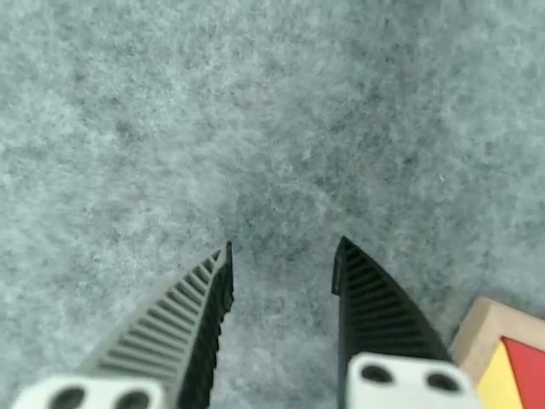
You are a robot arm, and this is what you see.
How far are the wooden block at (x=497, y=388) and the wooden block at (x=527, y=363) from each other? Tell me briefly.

1.5 cm

